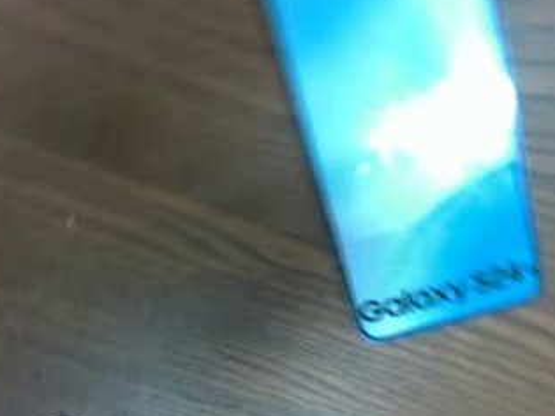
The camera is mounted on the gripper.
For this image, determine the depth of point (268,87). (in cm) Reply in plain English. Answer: 21.6 cm, roughly.
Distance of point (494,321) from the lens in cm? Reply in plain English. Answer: Looks like 22.7 cm.
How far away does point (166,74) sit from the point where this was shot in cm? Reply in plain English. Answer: About 21.7 cm from the camera.
